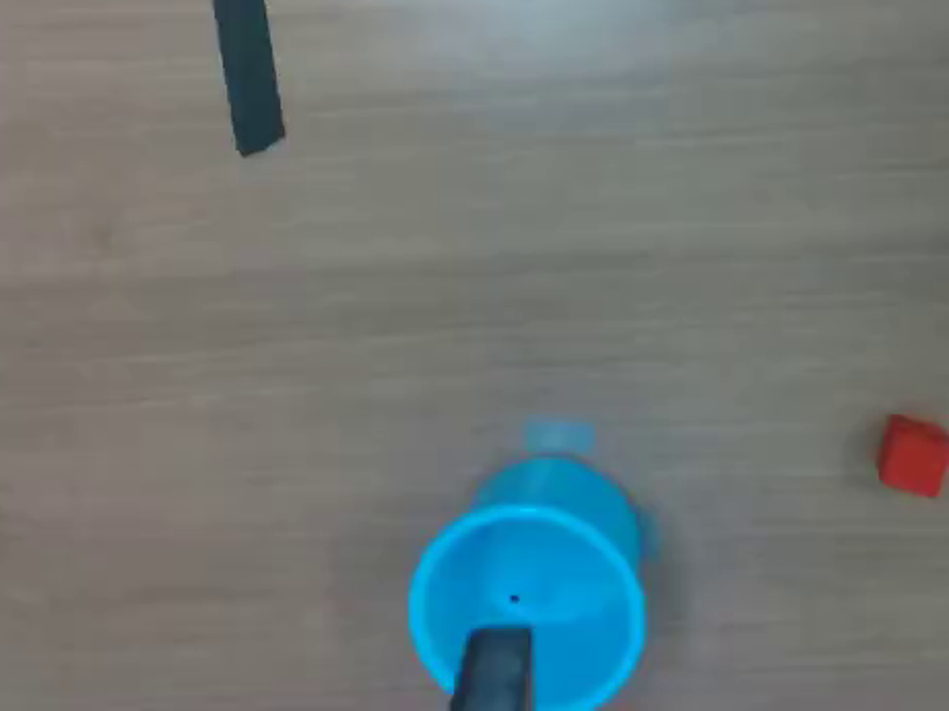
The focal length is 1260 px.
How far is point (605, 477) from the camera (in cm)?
59.1
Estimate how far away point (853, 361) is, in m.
0.569
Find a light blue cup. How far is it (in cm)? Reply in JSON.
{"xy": [531, 604], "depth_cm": 59.9}
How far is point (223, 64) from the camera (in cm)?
56.5
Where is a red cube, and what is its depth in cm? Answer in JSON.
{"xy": [917, 456], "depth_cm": 54.9}
